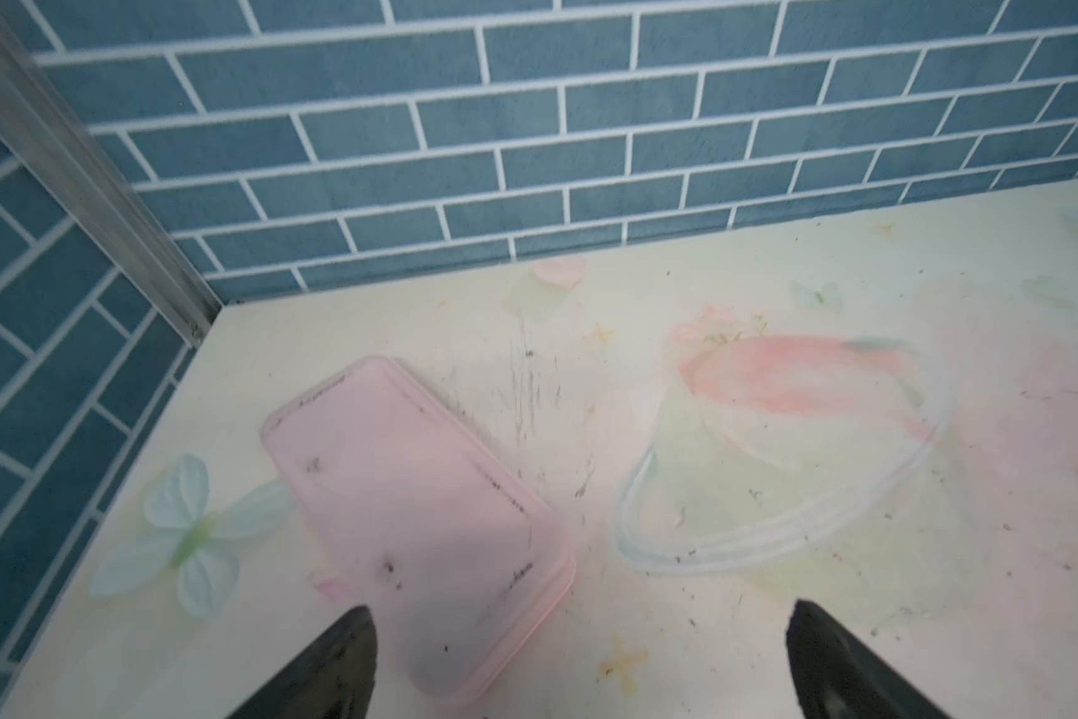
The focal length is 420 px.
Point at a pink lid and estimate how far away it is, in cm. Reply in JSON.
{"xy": [418, 522], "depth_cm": 22.0}
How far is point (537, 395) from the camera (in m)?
0.310
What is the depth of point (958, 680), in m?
0.191
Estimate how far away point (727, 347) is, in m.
0.334
